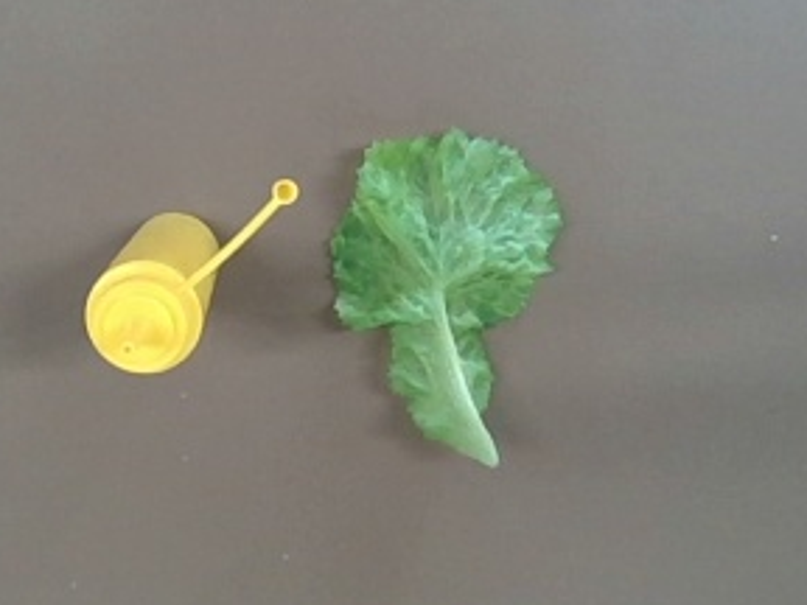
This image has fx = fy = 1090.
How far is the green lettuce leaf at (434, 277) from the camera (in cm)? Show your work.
Physical size ≈ 13.9 cm
Edges: (401, 397), (473, 138)
Size in pixels = sqrt((473 - 401)^2 + (397 - 138)^2) = 269 px
Distance = focal length * physical size / size in pixels = 1090 * 13.9 / 269 = 56.3 cm
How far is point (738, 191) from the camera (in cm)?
56.6
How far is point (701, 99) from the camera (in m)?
0.56
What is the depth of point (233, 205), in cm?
57.2
